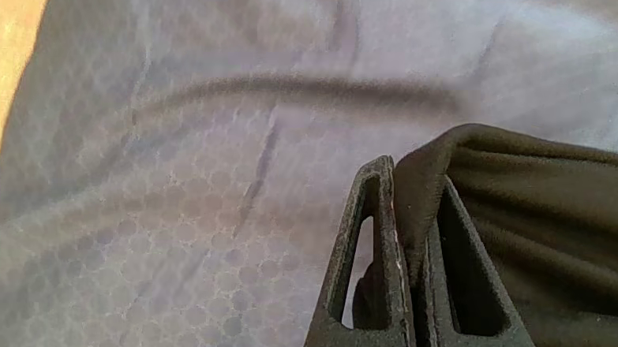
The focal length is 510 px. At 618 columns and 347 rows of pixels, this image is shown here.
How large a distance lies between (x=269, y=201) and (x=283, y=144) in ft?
0.070

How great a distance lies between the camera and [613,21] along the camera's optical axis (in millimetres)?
210

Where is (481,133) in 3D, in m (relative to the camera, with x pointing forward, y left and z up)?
(0.169, -0.059, 0.013)

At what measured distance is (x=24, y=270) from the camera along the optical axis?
0.588 feet

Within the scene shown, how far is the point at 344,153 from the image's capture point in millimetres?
189

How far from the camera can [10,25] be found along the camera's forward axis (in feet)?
2.537

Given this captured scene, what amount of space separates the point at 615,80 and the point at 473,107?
6.6 centimetres

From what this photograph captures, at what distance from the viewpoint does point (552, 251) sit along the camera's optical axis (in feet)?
0.567

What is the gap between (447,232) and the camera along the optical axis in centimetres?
10.4

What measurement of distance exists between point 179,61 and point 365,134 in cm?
7.3

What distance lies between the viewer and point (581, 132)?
199 millimetres

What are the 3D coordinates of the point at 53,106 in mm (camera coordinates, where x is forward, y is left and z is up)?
(194, 92, 24)

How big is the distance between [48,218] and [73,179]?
15 mm

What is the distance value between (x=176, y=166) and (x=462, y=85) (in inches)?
4.43

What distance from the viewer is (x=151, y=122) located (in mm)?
190

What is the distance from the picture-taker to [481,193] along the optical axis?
6.77 inches

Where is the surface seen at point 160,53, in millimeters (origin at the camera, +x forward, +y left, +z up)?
(195, 54, 44)

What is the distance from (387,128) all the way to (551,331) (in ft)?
0.306
